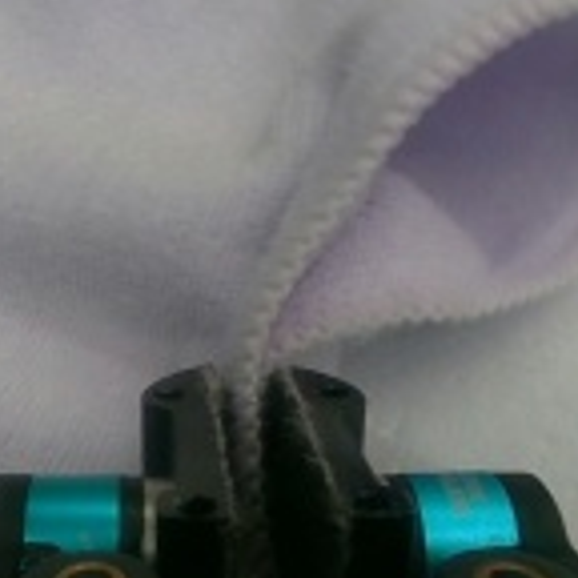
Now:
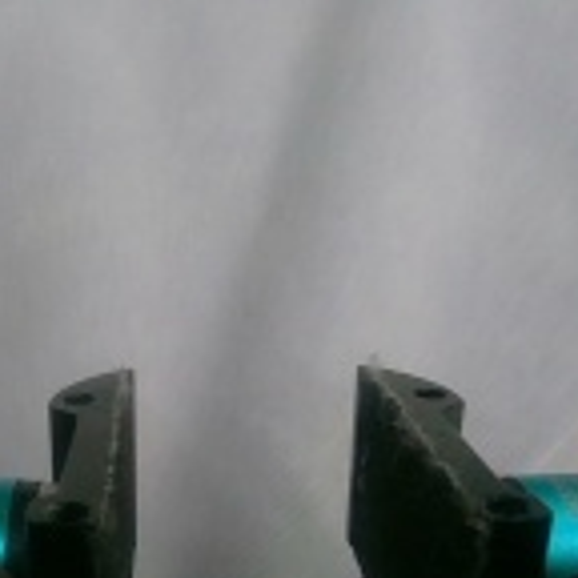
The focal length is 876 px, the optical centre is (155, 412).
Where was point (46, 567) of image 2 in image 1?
on the gripper
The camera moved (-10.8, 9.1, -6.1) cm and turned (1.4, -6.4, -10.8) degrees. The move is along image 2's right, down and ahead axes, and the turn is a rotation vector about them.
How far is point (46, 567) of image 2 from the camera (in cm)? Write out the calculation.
Match in image 1: it moves with the camera, so can't triangulate
Depth ≈ 7.3 cm
